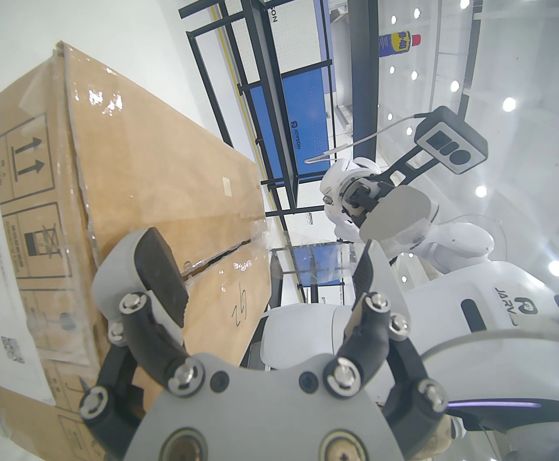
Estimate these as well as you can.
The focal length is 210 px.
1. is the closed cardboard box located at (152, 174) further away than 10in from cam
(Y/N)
N
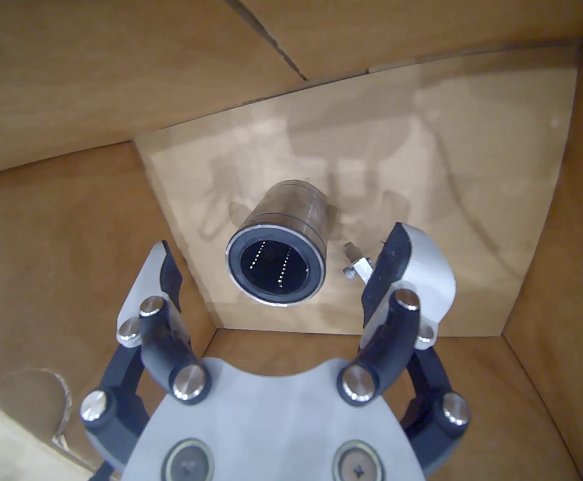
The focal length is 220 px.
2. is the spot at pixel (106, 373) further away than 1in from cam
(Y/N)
Y
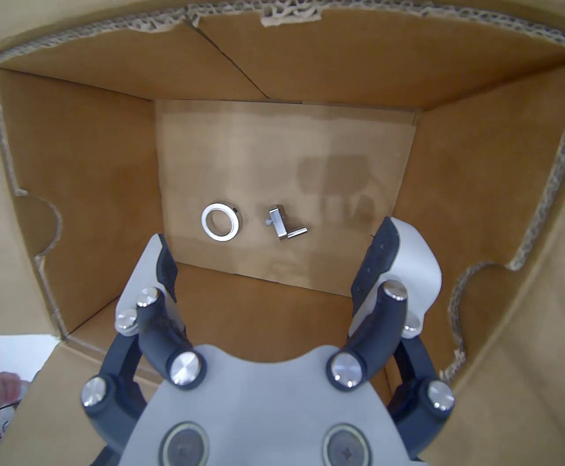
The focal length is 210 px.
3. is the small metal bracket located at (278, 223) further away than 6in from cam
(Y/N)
Y
